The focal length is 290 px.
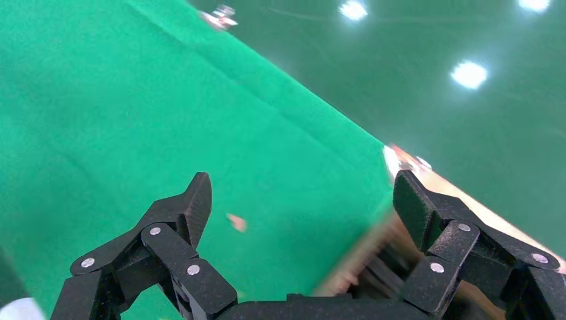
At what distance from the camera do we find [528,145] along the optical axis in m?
0.500

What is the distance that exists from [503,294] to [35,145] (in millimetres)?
713

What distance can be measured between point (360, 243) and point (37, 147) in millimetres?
612

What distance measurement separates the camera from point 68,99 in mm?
577

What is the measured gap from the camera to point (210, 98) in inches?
21.85

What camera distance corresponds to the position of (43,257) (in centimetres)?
47.7

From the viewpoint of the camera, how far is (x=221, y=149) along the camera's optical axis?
51.9cm

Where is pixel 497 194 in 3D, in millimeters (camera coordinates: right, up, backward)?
(350, -51, -474)

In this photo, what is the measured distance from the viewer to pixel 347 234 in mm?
457

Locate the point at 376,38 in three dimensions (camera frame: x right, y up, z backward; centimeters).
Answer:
(18.5, 25.4, -58.8)

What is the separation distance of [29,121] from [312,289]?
2.040 feet

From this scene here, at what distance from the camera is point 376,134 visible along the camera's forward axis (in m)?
0.515

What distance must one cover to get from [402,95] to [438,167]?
0.487 feet

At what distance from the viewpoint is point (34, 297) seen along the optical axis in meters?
0.459

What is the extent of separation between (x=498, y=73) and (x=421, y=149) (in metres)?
0.228

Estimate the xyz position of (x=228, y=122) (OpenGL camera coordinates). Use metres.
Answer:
(-0.103, 0.075, -0.535)

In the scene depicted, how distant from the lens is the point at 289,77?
56.4 centimetres

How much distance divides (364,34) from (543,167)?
39.9cm
